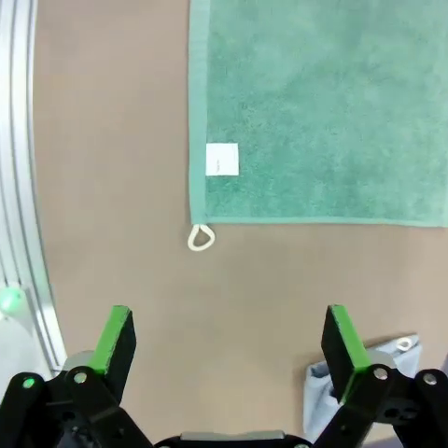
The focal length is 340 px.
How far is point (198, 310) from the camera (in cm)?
38.8
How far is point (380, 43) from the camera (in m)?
0.297
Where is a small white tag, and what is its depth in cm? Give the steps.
Position in the image: (220, 154)
Edges: (206, 159), (238, 159)
Size in pixels = 238 - 206 = 32 px
Actual size ≈ 3.2 cm
Depth = focal length · actual size / size in pixels = 340 · 3.2 / 32 = 34.0 cm
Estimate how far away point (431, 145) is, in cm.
33.7
